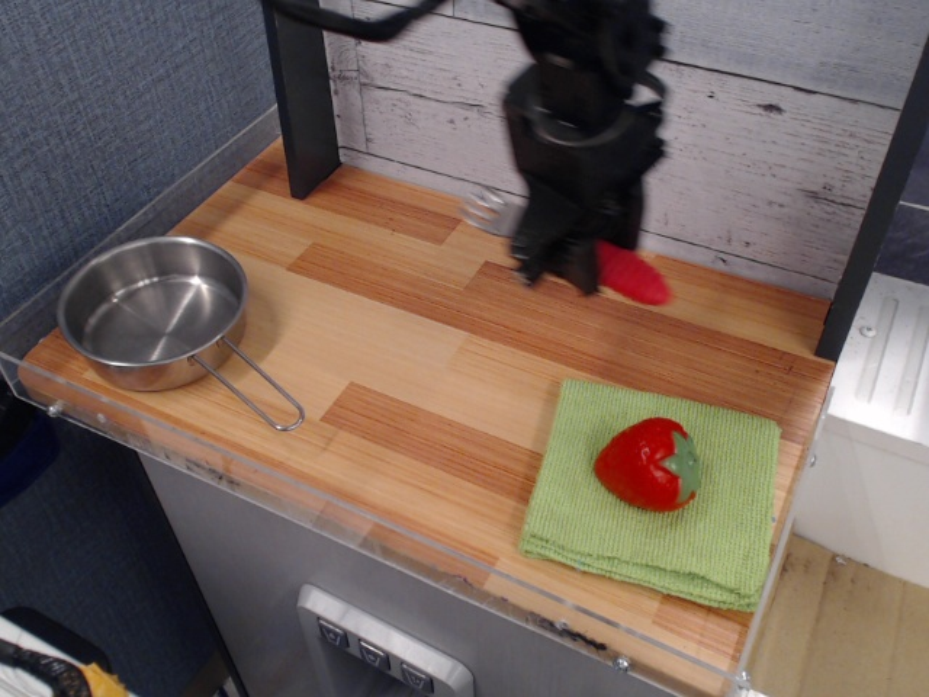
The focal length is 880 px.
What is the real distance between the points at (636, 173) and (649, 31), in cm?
9.1
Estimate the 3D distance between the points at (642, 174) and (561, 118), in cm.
7.1
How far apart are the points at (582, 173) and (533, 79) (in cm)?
4.6
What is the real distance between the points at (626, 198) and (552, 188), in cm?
4.1
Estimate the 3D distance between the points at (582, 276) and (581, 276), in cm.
0.1
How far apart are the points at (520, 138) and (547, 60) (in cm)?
5.8
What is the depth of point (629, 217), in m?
0.434
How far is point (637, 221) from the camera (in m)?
0.438
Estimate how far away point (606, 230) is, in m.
0.460
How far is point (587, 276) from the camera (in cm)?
43.0
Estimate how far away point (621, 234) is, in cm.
45.1
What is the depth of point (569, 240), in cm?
40.6
